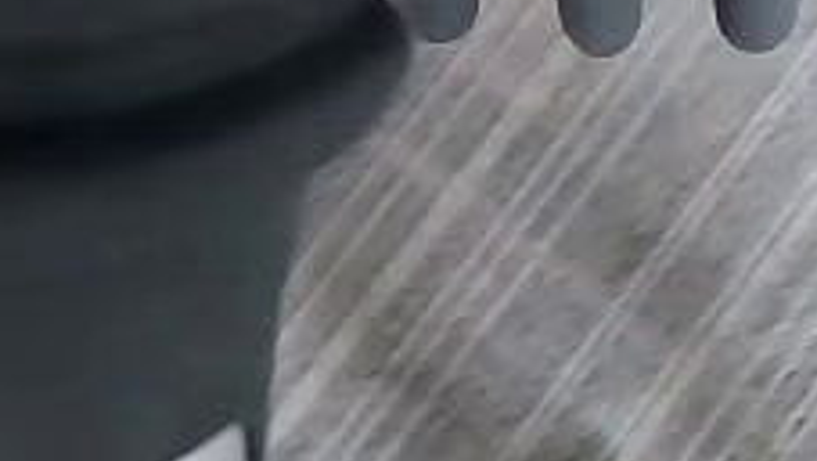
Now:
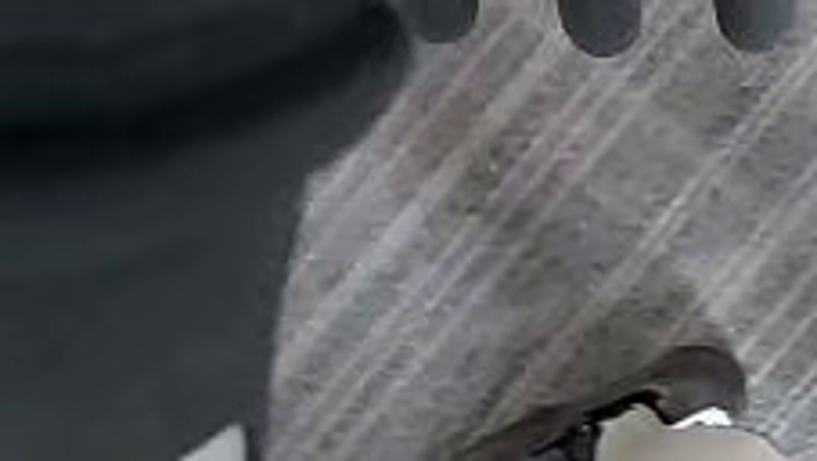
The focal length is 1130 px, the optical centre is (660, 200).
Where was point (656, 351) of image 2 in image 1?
out of view
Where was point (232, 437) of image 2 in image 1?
on the gripper
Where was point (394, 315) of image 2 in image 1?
out of view
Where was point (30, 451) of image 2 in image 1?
on the gripper
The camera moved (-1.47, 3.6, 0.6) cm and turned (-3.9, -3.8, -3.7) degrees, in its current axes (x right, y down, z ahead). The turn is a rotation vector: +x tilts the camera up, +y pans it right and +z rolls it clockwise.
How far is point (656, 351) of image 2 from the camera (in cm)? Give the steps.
Same point in image 1: out of view, so can't triangulate
Estimated depth ≈ 60.0 cm
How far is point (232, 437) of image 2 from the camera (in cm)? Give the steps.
Same point in image 1: it moves with the camera, so can't triangulate
Estimated depth ≈ 7.4 cm
